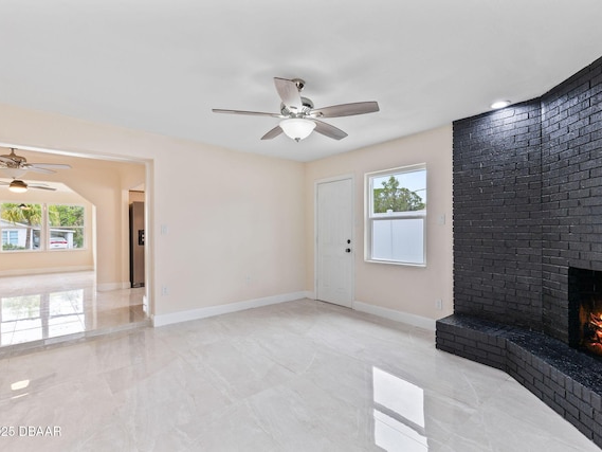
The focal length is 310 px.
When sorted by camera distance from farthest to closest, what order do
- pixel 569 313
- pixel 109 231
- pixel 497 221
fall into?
pixel 109 231 → pixel 497 221 → pixel 569 313

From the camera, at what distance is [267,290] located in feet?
17.1

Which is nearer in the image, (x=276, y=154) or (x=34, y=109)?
(x=34, y=109)

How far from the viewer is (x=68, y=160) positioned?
5.90 metres

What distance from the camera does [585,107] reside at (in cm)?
232

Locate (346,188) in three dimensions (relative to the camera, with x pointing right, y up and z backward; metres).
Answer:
(0.73, 0.59, -4.97)

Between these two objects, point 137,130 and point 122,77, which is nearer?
point 122,77

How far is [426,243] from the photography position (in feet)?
12.7

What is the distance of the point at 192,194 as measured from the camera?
175 inches

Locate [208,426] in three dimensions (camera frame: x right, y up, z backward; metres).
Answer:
(-0.59, -1.28, -2.04)

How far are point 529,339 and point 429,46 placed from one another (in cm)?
254

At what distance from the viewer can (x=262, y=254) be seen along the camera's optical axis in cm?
518

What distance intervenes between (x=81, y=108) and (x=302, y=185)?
3332 mm

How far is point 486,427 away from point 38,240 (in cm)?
1092

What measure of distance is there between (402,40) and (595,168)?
5.68 ft

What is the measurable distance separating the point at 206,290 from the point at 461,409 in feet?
11.4

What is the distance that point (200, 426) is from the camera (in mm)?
2040

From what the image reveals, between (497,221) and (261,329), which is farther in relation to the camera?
(261,329)

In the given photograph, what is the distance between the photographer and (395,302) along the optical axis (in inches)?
167

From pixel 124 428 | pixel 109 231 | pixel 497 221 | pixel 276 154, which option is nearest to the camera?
pixel 124 428

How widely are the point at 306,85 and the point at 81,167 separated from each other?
216 inches

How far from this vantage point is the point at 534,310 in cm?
288

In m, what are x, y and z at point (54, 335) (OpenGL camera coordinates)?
(-2.75, -1.22, -3.64)
